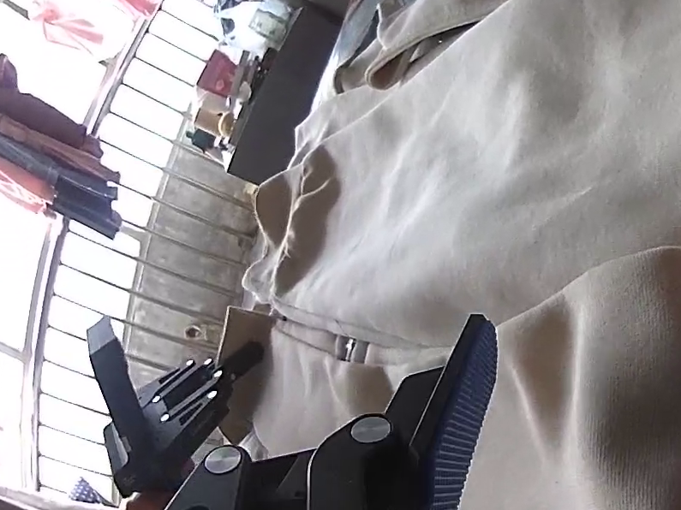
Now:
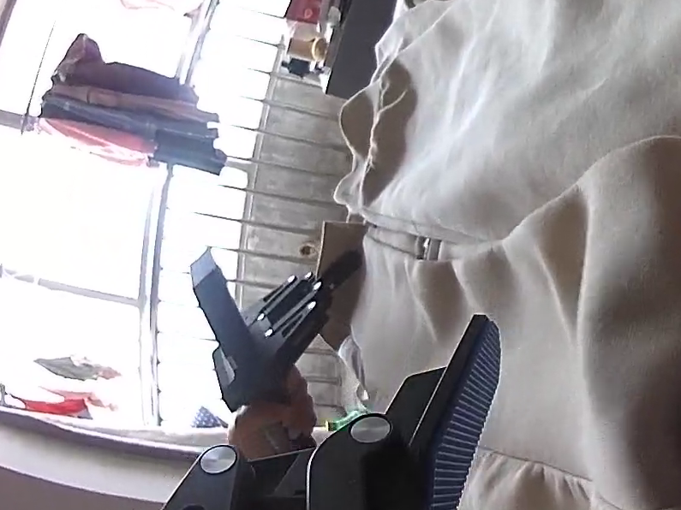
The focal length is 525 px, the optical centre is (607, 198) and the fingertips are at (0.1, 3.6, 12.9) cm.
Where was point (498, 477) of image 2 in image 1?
out of view
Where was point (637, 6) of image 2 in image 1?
[621, 115]
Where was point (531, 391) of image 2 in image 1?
[495, 509]
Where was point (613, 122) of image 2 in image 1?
[604, 231]
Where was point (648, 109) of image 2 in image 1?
[644, 220]
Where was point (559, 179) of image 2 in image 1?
[535, 286]
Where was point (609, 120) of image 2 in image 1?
[599, 228]
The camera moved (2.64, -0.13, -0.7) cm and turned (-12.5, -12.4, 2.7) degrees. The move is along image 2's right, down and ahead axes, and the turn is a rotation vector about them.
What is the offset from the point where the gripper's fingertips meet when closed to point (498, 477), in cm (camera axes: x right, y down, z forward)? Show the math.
In image 1: out of view, so can't triangulate
Depth: about 16.0 cm
Right of the camera: about -3.8 cm
Down from the camera: about 9.6 cm
From the fingertips = (right, down, depth) - fingertips = (-3.8, 9.6, 16.0) - (0.1, 3.6, 12.9) = (-3.9, 6.0, 3.1) cm
Between the fingers? no
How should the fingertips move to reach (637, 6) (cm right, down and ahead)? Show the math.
In image 1: (621, 115)
Lens distortion: small
Without the rotation = (621, 115) rotated by (12.5, 12.4, -2.7) degrees = (735, -17)
Disparity in x = 735 - 637 = 98 px
Pixels from centre = 735 - 607 = 128 px
Depth = (focal length * move right - pixels from centre * move ahead) / disparity = (525 * 2.64 - 128 * (-0.7)) / 98 = (1386 - (-89.6)) / 98 = 1475.6 / 98 = 15.1 cm
Right of the camera: about 0.9 cm
Down from the camera: about -5.8 cm
From the fingertips = (right, down, depth) - fingertips = (0.9, -5.8, 15.1) - (0.1, 3.6, 12.9) = (0.8, -9.4, 2.2) cm
Between the fingers? no
